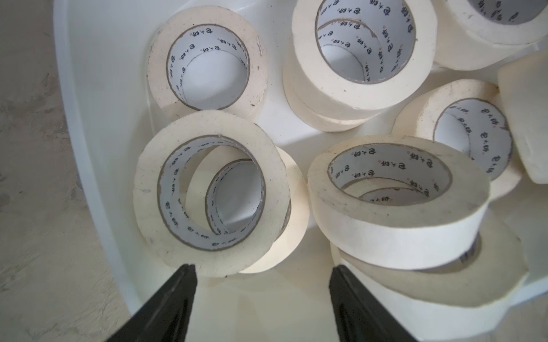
With zero at the image's left edge, would a horizontal ruler reading at the art tape roll located at 221,254 exceed one at the cream masking-tape roll located at 455,115? Answer in JSON. -> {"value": "no"}
Suppose a depth sensor's output is colored so far things are bright and near things are dark. Which of the cream masking-tape roll located at 455,115 or the art tape roll located at 221,254 shows up brighter? Answer in JSON. -> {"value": "the cream masking-tape roll"}
Between the art tape roll located at 221,254 and the cream masking-tape roll located at 455,115, which would min() with key set to pixel x return, the art tape roll located at 221,254 or the cream masking-tape roll located at 455,115? Answer in JSON. -> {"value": "the art tape roll"}
